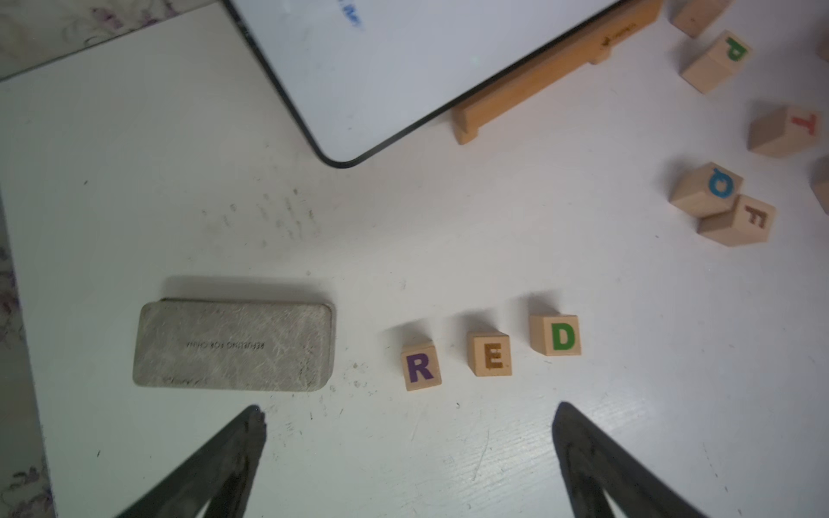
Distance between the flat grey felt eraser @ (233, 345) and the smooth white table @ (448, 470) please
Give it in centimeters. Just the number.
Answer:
20.9
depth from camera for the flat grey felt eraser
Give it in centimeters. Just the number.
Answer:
24.0
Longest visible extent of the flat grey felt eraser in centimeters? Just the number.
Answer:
16.5
